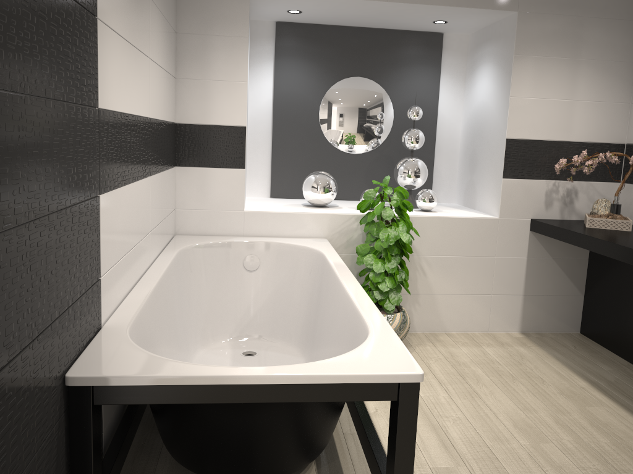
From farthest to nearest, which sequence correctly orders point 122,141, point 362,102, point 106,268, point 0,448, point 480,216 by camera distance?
1. point 362,102
2. point 480,216
3. point 122,141
4. point 106,268
5. point 0,448

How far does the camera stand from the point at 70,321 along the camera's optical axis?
5.05ft

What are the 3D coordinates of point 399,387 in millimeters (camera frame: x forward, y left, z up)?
(1603, -243, -493)

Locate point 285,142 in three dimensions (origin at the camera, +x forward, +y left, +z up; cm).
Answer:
(443, 25, 62)

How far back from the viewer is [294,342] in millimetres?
3432

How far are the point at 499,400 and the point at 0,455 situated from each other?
97.4 inches

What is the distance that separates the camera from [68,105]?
57.9 inches

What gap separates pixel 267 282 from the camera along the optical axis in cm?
355

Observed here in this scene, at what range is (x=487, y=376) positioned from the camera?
324 cm

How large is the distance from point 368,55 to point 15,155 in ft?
11.9

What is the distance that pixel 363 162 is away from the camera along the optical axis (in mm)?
4529

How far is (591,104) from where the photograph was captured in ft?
12.5

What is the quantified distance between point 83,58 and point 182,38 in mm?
1982

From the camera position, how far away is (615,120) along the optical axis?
3861mm

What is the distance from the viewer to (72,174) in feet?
4.97

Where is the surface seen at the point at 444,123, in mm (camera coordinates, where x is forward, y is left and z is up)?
(4586, -1074, 799)

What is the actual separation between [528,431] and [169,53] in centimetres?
279

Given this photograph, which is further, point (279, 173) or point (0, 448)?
point (279, 173)

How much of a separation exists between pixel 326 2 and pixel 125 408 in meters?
2.75

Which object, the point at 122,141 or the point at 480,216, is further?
the point at 480,216

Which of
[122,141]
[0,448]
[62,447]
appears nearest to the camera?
[0,448]

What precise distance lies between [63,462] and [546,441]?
2068 mm
